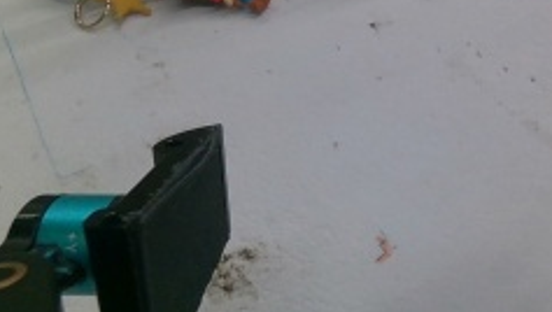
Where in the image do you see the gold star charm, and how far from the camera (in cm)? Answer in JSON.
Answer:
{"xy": [124, 1], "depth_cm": 30.0}

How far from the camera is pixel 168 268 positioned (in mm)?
79

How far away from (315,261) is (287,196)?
0.105 ft

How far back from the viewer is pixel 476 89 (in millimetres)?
234

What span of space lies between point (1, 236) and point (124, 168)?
0.049 m

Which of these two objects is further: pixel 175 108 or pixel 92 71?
pixel 92 71

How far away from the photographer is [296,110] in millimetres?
238

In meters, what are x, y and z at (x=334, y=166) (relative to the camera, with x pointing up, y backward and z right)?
(-0.004, -0.213, 0.025)

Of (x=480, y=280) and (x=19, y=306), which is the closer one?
(x=19, y=306)

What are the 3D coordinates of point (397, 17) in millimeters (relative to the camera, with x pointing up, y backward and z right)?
(80, -283, 70)

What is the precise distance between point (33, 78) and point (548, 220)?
0.253 metres

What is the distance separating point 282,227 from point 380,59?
11.2 centimetres

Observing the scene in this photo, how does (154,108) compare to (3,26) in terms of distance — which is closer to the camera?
(154,108)

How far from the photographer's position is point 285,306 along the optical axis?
0.571ft

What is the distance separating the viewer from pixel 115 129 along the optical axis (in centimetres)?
24.4

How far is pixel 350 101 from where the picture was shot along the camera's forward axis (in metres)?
0.238

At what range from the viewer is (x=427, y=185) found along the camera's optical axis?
0.200 meters

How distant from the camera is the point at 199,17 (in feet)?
0.989
